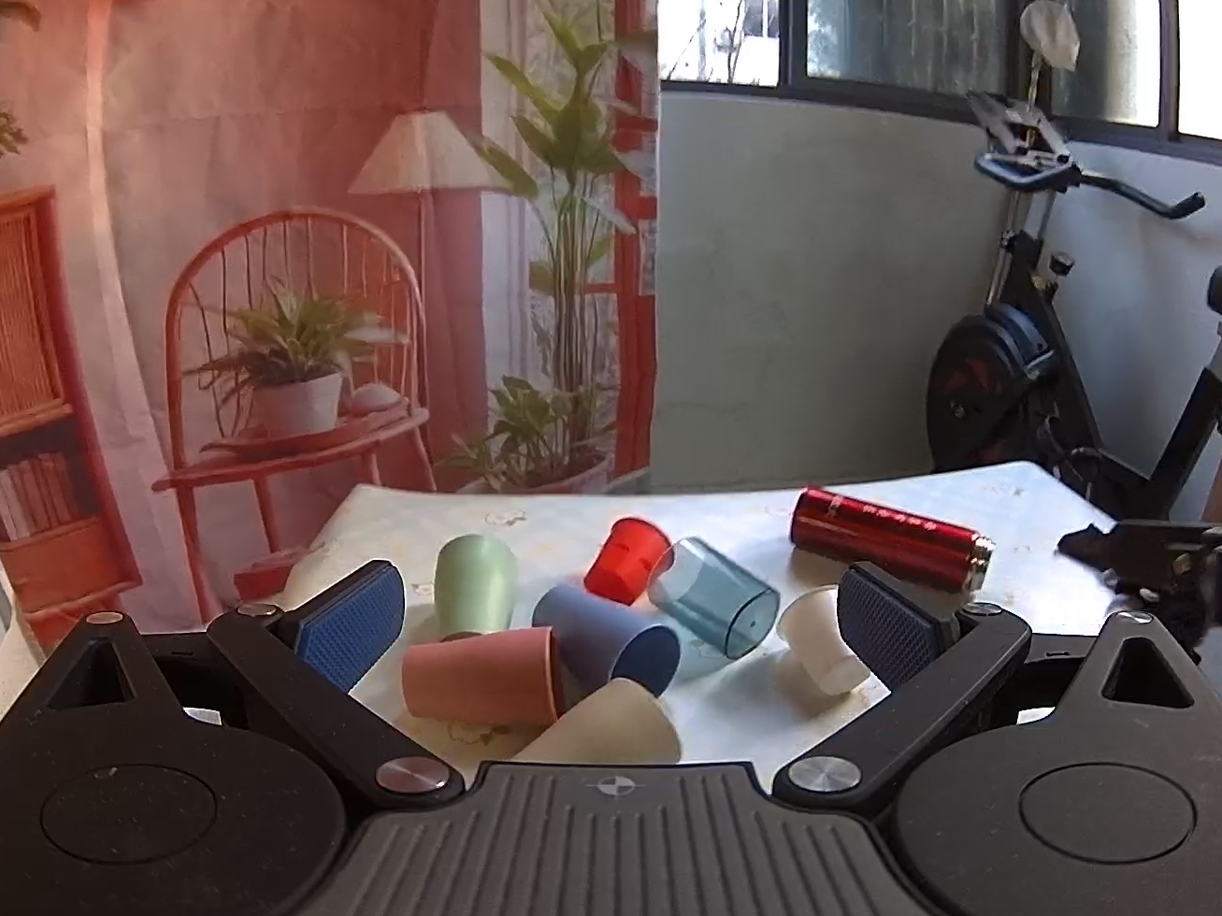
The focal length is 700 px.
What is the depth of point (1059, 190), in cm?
96.9
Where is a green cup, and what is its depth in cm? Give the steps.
Location: (472, 575)
Edge pixels: (434, 586), (515, 586)
Size in the image = 515 − 434 = 81 px
Physical size ≈ 6.5 cm
Distance from the camera = focal length × physical size / size in the image = 700 × 6.5 / 81 = 56.2 cm
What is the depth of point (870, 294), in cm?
167.6
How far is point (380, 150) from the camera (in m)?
0.921
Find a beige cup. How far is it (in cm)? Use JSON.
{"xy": [810, 626], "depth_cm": 49.1}
